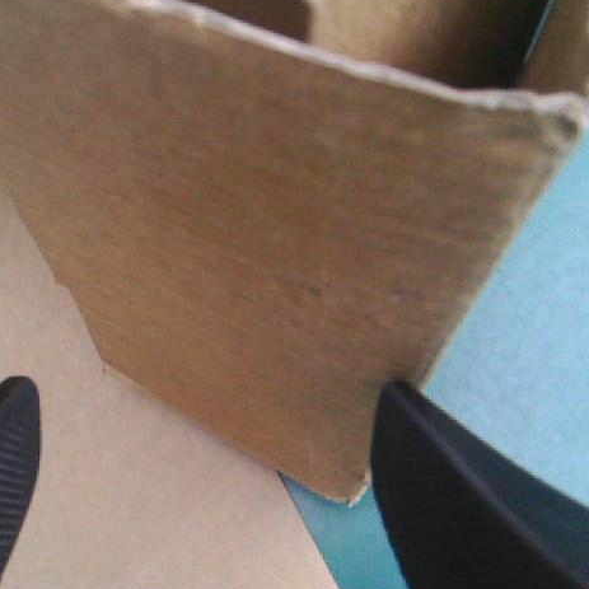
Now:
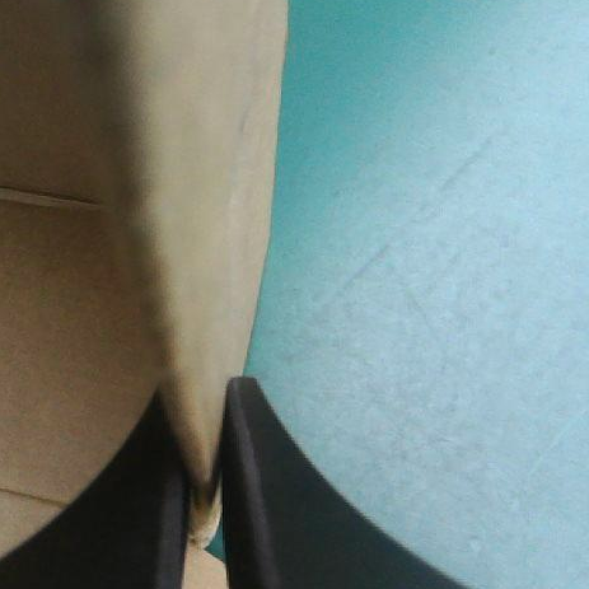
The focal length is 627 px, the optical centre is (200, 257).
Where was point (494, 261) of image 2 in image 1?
[568, 240]
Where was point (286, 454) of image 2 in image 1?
on the gripper
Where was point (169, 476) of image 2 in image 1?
on the gripper
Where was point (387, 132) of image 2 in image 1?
hidden
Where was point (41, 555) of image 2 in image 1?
on the gripper
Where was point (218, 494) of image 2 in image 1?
on the gripper
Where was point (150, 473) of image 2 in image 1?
on the gripper
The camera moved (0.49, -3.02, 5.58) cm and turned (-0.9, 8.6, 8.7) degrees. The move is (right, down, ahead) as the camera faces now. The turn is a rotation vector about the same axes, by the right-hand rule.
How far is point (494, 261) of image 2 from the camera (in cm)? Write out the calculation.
Match in image 1: (568, 240)
Lens distortion: small
Without the rotation = (568, 240) rotated by (0.9, -8.6, -8.7) degrees = (445, 187)
Shift in y = 187 − 261 = -74 px
Pixels from centre = 187 − 257 = -70 px
Depth = (focal length × move down − pixels from centre × move ahead) / shift = (627 × (-3.02) − (-70) × 5.58) / (-74) = (-1893.54 − (-390.6)) / (-74) = -1502.94 / (-74) = 20.3 cm
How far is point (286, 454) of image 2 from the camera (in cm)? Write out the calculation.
Match in image 1: it moves with the camera, so can't triangulate
Depth ≈ 9.0 cm
